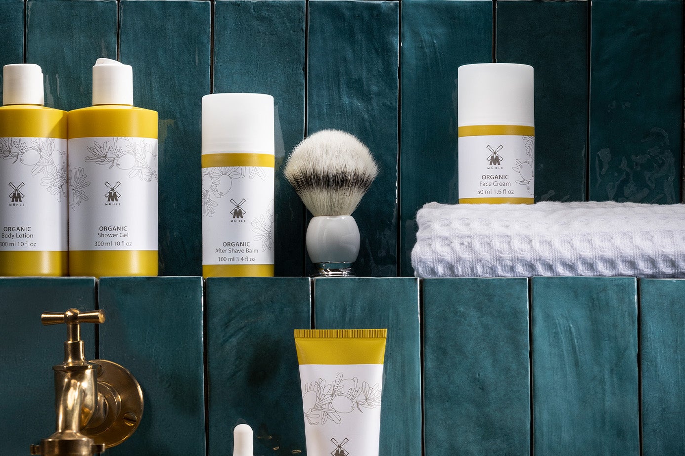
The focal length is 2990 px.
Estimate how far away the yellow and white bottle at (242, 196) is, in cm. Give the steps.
Opposite edges: (238, 92), (238, 276)
Real size parallel to the image plane: about 12.5 cm
Size in the image = 276 - 92 = 184 px
Distance from the camera = focal length * real size / size in the image = 2990 * 12.5 / 184 = 203.1 cm
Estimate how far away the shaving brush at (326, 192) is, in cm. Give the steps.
Opposite edges: (351, 134), (319, 274)
Real size parallel to the image plane: about 9.8 cm
Size in the image = sqrt((351 - 319)^2 + (274 - 134)^2) = 144 px
Distance from the camera = focal length * real size / size in the image = 2990 * 9.8 / 144 = 203.5 cm
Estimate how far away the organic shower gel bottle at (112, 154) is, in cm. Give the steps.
Opposite edges: (114, 59), (112, 276)
Real size parallel to the image plane: about 14.7 cm
Size in the image = sqrt((114 - 112)^2 + (276 - 59)^2) = 217 px
Distance from the camera = focal length * real size / size in the image = 2990 * 14.7 / 217 = 202.5 cm
